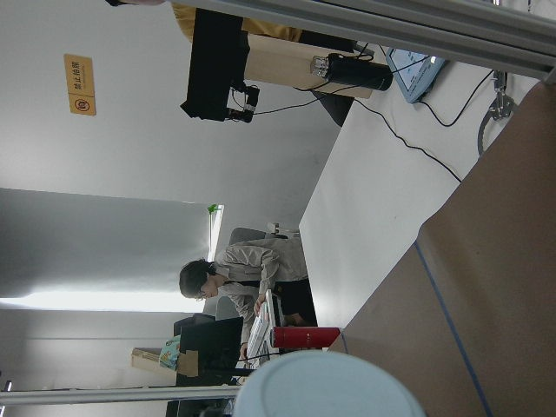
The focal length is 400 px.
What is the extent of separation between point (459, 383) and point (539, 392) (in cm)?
15.1

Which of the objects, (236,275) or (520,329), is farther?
(236,275)

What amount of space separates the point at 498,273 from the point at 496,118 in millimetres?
308

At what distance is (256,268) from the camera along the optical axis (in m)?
2.431

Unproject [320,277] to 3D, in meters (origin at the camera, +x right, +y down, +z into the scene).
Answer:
(0.154, 0.264, 1.507)

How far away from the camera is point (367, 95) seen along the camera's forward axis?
1.218m

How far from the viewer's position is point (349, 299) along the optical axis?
1264 mm

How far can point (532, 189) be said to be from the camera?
538 mm

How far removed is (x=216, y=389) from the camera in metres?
1.251

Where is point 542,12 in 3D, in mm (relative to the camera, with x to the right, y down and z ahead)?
(436, -323, 661)

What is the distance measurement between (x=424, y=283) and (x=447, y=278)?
68 millimetres

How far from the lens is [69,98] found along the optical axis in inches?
99.63

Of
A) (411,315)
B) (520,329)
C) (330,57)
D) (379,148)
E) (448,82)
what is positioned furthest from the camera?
(379,148)

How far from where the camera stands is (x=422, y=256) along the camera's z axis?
75.7 cm

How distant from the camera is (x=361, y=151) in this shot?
1.265 meters

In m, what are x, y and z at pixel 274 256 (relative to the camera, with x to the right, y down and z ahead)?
(-0.024, 0.297, 2.404)

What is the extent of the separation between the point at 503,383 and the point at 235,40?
0.953m

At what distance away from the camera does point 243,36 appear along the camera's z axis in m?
1.101

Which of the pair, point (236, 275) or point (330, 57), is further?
point (236, 275)

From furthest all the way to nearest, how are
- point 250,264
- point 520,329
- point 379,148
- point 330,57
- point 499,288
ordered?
1. point 250,264
2. point 379,148
3. point 330,57
4. point 499,288
5. point 520,329

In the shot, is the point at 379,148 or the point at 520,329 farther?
the point at 379,148

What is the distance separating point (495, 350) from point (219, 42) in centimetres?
93.0

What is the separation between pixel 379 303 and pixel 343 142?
674 mm
